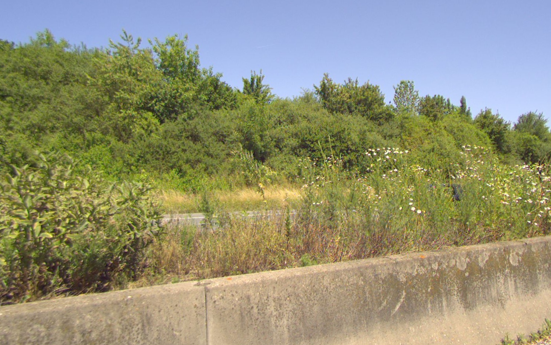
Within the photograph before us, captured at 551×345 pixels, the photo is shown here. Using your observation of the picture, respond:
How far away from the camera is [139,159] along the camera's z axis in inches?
938

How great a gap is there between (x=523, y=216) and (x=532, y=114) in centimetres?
5956

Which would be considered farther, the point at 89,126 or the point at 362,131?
the point at 362,131

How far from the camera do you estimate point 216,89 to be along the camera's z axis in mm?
36601

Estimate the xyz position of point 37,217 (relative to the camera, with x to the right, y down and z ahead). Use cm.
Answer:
(-155, 28, 257)

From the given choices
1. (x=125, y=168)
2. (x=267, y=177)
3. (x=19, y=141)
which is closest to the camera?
(x=19, y=141)

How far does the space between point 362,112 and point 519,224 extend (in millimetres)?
33618

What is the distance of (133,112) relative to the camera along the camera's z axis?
25.3 meters

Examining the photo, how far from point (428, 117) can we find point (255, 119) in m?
21.8

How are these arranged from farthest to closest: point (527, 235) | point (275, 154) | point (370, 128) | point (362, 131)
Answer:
1. point (370, 128)
2. point (362, 131)
3. point (275, 154)
4. point (527, 235)

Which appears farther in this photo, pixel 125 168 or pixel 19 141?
pixel 125 168

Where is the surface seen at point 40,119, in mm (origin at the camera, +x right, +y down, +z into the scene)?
(-13424, -2931, 22504)

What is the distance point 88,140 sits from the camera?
2265cm

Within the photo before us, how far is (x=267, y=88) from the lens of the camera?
38.9m

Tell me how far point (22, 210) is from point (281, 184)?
2541cm

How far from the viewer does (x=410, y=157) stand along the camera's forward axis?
3410cm

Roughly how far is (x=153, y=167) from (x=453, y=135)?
99.6 feet

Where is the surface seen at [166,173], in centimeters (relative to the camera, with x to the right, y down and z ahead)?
(-667, 4, 2387)

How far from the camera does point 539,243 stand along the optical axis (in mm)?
3863

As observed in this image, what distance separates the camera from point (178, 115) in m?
26.9

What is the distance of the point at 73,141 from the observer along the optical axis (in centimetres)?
2209

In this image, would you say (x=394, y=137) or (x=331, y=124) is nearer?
(x=331, y=124)

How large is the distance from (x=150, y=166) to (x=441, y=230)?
21.5 m
